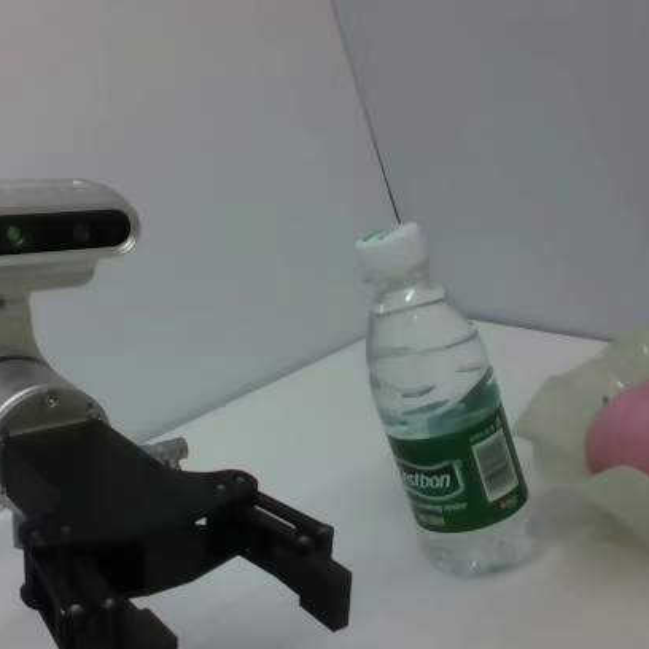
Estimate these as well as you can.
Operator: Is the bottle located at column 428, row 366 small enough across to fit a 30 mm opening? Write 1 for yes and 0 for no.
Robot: 0
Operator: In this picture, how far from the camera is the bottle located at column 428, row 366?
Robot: Its depth is about 45.9 cm.
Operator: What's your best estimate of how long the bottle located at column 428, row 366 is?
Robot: I'd put the bottle located at column 428, row 366 at 18.2 cm.
